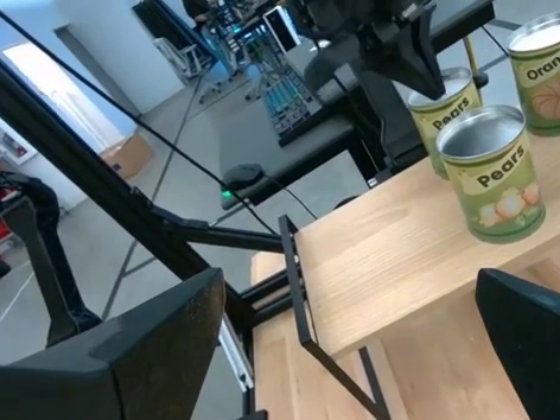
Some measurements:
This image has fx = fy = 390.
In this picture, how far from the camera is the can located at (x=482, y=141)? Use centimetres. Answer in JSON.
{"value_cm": 29}
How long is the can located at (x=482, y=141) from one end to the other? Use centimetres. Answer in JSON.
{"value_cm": 12}
